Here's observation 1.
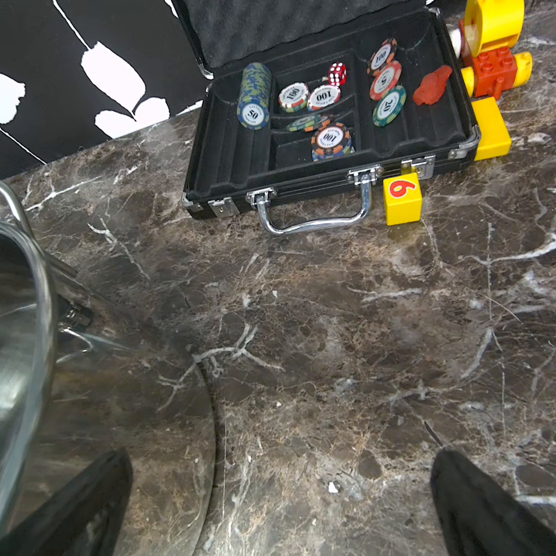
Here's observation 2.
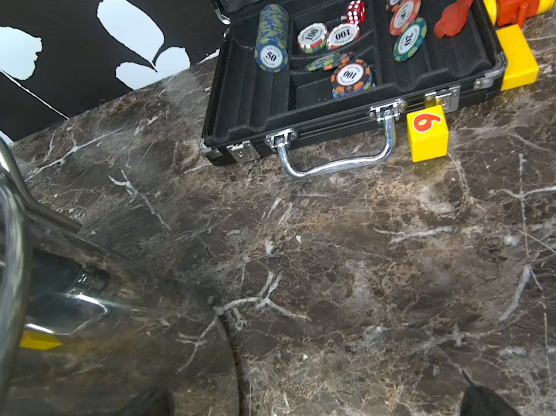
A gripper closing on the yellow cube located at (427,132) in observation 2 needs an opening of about 30 millimetres.
